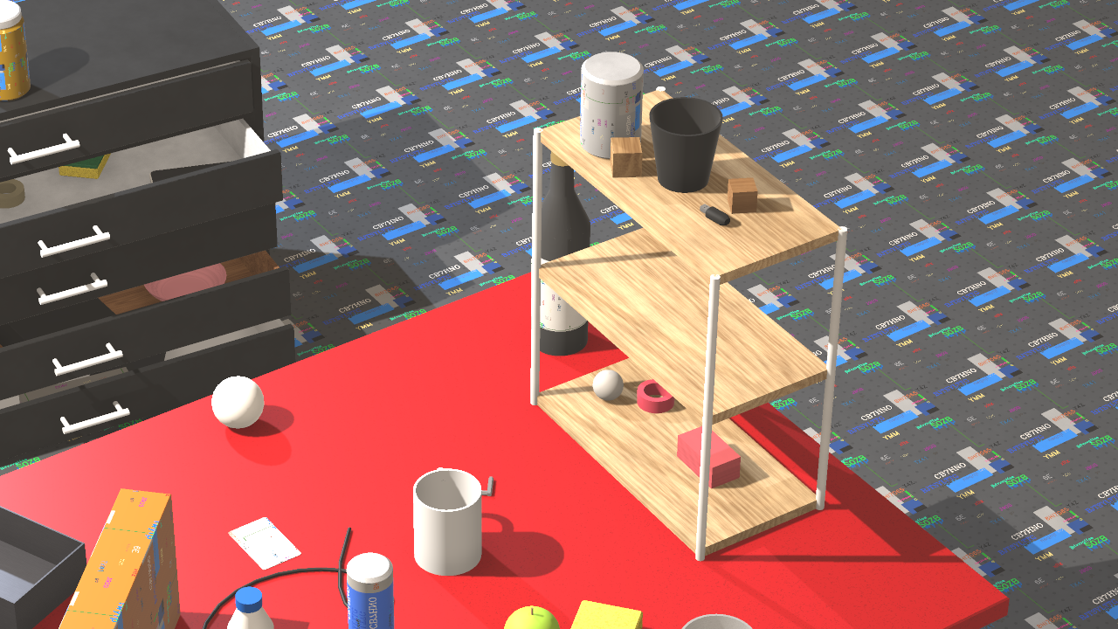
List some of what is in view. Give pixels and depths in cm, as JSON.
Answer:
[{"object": "cup", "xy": [685, 141], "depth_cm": 355.9}, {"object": "can", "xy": [610, 100], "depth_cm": 362.1}]

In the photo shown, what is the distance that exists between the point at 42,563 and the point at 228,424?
1.076 ft

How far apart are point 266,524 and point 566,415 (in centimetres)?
42.5

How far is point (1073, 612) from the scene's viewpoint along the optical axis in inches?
179.72

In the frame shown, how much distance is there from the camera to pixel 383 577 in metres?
3.48

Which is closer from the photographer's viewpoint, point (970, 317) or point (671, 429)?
point (671, 429)

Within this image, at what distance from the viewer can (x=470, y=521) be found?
3648 mm

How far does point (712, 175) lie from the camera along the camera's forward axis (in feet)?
11.96

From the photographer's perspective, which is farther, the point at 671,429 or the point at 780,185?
the point at 671,429

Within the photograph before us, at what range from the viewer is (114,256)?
476.5 centimetres

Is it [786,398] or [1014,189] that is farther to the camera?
[1014,189]

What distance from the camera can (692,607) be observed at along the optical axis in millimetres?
3642

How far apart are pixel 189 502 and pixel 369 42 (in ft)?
7.35

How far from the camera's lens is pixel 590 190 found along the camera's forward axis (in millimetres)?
5481

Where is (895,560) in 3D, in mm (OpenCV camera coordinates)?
(410, 299, 3718)

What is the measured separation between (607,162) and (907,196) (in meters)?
1.90

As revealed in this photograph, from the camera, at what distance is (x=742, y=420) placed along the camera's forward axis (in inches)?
155.15

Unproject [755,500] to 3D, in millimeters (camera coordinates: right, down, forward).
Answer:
(244, 230, 3787)
